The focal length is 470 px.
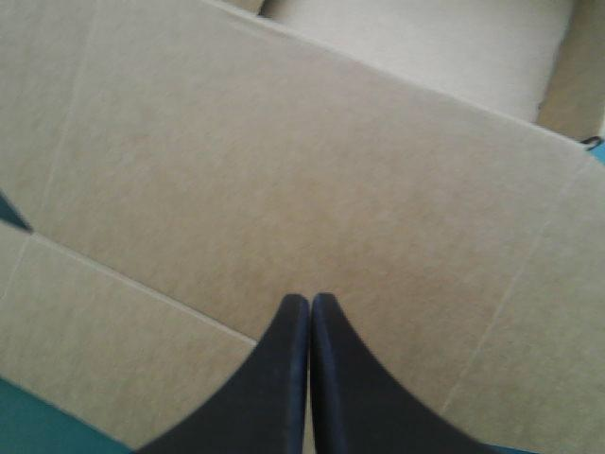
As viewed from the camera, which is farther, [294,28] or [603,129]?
[294,28]

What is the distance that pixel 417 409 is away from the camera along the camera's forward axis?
71mm

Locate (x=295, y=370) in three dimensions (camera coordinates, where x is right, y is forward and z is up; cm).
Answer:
(-0.1, 8.3, -2.9)

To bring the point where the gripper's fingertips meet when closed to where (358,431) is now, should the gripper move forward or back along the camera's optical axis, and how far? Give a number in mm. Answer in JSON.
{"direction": "back", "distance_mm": 58}

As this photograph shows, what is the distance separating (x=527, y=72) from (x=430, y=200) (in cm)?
23.0

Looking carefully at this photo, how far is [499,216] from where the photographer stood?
0.173m

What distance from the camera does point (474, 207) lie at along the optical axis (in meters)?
0.173

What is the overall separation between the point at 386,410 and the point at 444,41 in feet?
1.111

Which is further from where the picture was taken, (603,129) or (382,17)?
(382,17)

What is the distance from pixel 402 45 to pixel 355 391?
326mm

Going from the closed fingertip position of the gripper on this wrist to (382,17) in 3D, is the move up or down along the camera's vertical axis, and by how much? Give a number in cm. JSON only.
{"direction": "up", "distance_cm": 17.7}

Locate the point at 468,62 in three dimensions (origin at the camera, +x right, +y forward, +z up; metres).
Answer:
(0.125, 0.351, 0.106)

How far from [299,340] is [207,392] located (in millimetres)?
124

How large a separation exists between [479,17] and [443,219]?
9.81 inches

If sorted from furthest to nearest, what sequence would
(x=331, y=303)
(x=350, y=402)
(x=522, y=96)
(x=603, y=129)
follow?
1. (x=522, y=96)
2. (x=603, y=129)
3. (x=331, y=303)
4. (x=350, y=402)

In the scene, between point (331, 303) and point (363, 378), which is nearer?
point (363, 378)

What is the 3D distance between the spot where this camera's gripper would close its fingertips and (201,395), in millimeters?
101

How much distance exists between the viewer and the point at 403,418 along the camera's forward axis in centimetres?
6.8

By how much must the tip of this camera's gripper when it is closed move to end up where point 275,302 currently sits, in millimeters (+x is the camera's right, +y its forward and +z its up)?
(-12, 69, -8)

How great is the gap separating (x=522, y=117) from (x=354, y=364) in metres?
0.311

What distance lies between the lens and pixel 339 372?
82 millimetres

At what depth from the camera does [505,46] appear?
35.2 cm

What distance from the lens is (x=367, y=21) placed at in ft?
1.196

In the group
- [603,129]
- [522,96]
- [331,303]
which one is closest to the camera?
[331,303]

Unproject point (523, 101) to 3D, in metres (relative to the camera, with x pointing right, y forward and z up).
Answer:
(0.161, 0.343, 0.075)

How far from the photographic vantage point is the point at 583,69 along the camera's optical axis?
0.293 m

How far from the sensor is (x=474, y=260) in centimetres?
17.6
